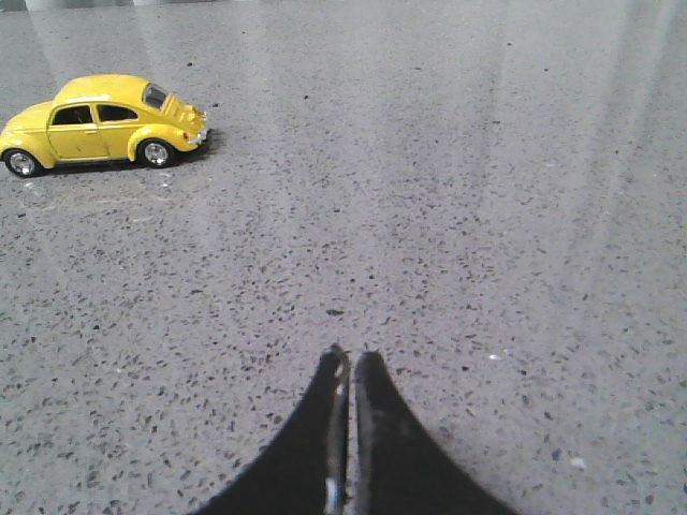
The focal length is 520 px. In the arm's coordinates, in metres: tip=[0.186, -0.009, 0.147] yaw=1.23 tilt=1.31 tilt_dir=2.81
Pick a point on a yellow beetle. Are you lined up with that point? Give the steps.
Yellow beetle: at (103, 117)
Going straight down, the gripper lands at: (360, 482)
Offset right in the image ≈ -0.122 m
Offset up in the image ≈ 0.184 m
Image right, in the arm's axes = (cos(yaw), sin(yaw)) = (cos(1.23), sin(1.23)) = (0.334, 0.942)
Image up, in the arm's axes = (-sin(yaw), cos(yaw)) = (-0.942, 0.334)
Move = offset right × image right + offset up × image up = -0.122 × (0.334, 0.942) + 0.184 × (-0.942, 0.334) = (-0.214, -0.053) m
Target = tip + move = (0.186, -0.009) + (-0.214, -0.053) = (-0.028, -0.062) m
Distance to move = √((-0.214)² + (-0.053)²) = 0.220 m
Lined up (within 0.02 m)? 0.220 ≥ 0.02, so no
